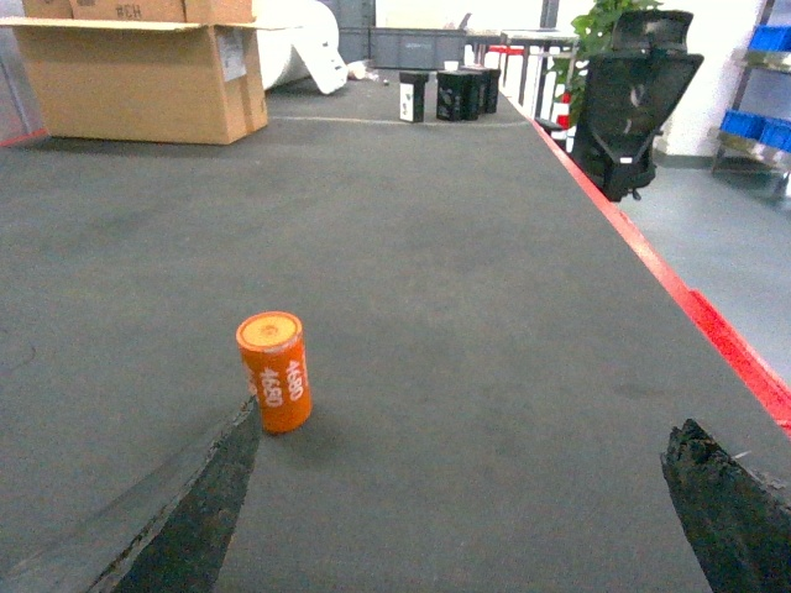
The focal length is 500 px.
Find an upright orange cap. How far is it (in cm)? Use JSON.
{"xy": [274, 372], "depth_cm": 34.4}
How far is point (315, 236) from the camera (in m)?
0.709
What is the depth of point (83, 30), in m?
1.042
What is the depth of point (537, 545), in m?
0.303
